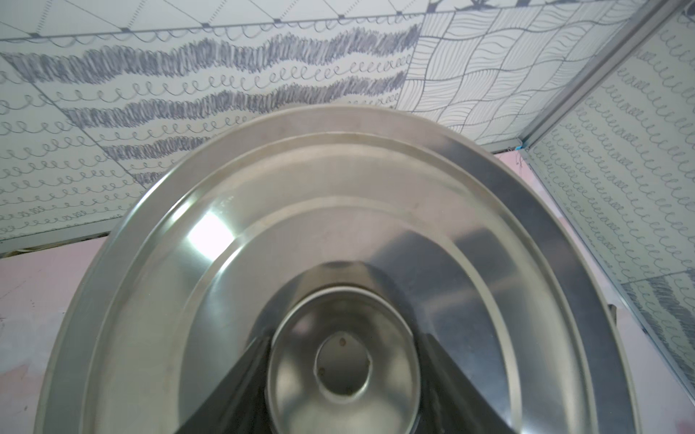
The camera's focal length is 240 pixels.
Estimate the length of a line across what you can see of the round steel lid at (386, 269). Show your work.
Actual span ≈ 23.9 cm
Edges: (89, 269), (586, 269)
Apparent span = 586 - 89 = 497 px
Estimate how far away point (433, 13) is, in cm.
29.0
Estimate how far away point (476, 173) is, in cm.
13.3
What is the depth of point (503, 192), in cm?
13.0
